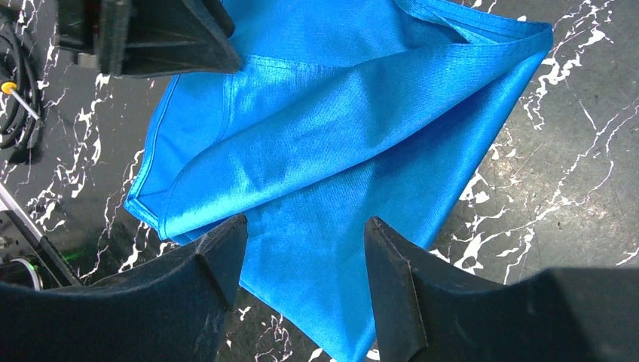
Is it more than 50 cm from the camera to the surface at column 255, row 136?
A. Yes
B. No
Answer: B
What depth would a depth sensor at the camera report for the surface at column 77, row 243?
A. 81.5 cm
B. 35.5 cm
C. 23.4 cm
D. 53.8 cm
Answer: B
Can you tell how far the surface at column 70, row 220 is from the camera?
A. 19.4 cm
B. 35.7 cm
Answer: B
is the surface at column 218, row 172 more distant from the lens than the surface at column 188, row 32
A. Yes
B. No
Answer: A
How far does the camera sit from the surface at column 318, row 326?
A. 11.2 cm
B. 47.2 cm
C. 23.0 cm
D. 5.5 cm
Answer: C
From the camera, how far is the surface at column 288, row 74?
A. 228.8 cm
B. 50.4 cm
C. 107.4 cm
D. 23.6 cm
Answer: D
